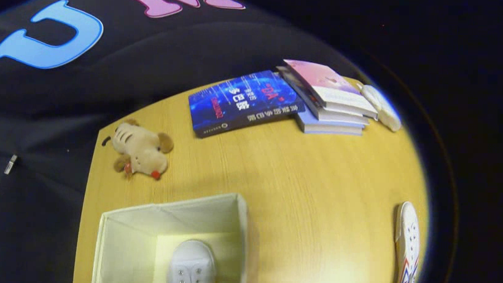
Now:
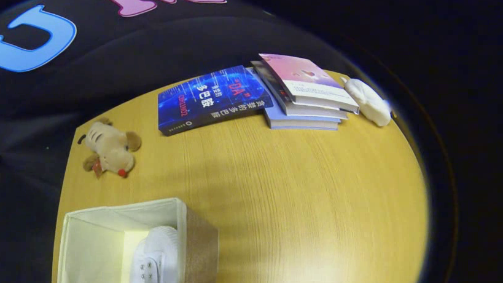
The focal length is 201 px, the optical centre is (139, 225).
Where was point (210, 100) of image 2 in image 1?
[245, 103]
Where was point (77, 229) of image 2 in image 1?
[113, 229]
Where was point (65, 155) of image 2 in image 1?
[88, 158]
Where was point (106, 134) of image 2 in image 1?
[137, 134]
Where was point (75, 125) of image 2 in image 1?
[99, 127]
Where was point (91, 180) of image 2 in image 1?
[120, 183]
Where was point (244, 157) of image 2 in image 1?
[281, 160]
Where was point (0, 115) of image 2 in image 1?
[21, 114]
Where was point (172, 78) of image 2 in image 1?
[198, 82]
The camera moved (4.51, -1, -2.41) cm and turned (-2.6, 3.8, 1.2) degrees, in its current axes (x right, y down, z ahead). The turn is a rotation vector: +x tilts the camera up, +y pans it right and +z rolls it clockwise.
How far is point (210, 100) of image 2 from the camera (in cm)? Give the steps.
Same point in image 1: (245, 103)
Lens distortion: too large to triangulate
Depth ≈ 32.5 cm
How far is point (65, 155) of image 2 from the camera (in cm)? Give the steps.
Same point in image 1: (88, 158)
Lens distortion: too large to triangulate
Depth ≈ 94.7 cm
